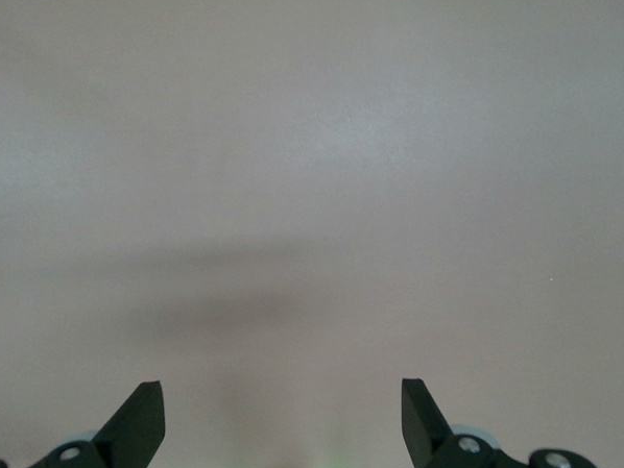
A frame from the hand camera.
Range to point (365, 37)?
24.0 inches
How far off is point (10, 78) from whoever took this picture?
24.3 inches
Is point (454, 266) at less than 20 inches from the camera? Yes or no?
no
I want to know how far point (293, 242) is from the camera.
25.8 inches
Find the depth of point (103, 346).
26.9 inches
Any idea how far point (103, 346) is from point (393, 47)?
26.8 inches
